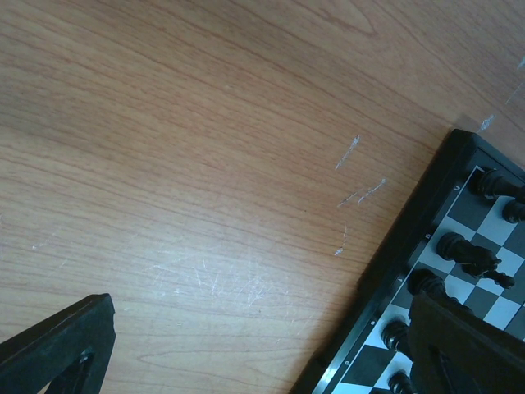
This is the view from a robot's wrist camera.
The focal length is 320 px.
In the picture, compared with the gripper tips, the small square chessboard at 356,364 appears lower.
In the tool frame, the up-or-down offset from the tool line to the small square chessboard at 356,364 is 4.5 inches down.
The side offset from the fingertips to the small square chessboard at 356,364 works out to 2.4 inches right.
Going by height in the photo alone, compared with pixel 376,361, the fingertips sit higher.
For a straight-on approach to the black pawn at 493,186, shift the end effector 5.1 inches right and 0.1 inches up.
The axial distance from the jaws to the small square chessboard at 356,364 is 2.8 inches.
